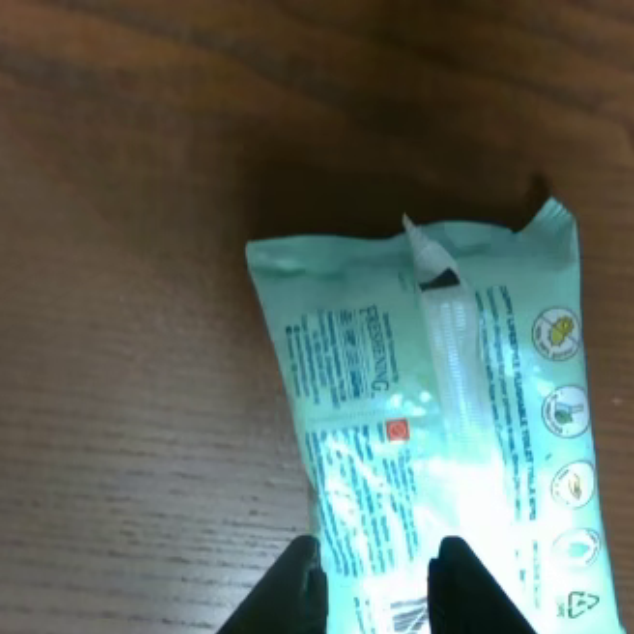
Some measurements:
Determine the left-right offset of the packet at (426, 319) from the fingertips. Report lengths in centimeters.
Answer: right: 1.3 centimeters
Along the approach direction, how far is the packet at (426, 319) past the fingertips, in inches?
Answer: 2.6 inches
